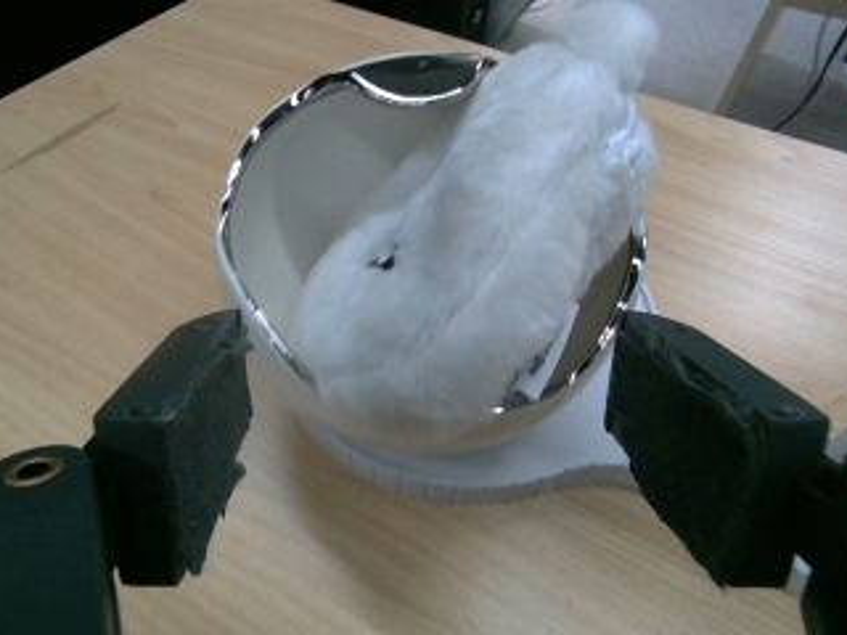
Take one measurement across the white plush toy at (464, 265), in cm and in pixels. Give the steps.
Physical span ≈ 12.0 cm
Opposite edges: (341, 412), (655, 39)
Span in pixels = √((655 − 341)² + (412 − 39)²) = 488 px
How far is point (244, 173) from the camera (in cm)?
18.0
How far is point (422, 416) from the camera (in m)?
0.12
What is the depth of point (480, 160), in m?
0.13
